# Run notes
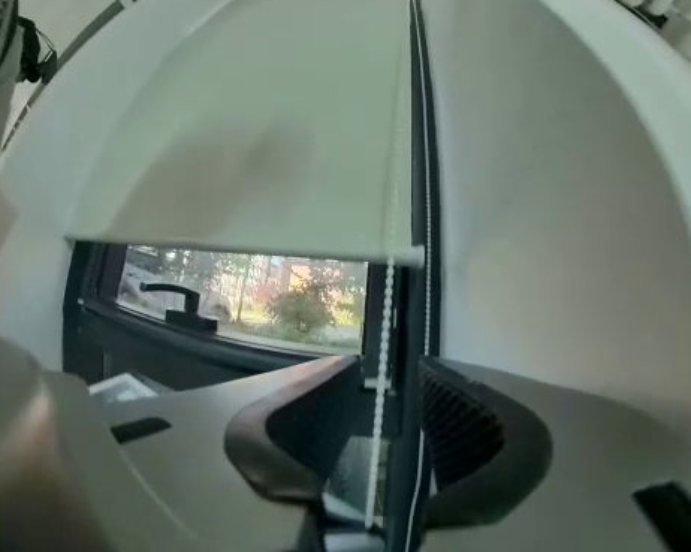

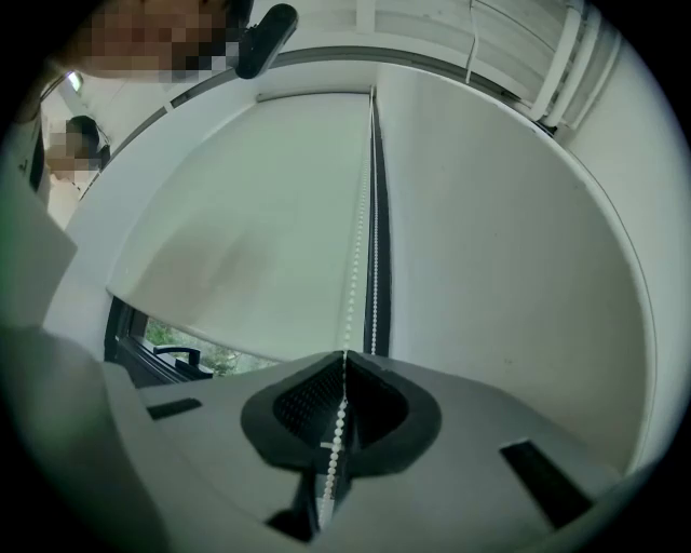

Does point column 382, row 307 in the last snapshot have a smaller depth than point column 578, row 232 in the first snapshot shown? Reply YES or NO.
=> NO
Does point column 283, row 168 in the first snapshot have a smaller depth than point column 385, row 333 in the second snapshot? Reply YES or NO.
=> NO
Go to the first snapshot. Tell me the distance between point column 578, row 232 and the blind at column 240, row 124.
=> 0.398 metres
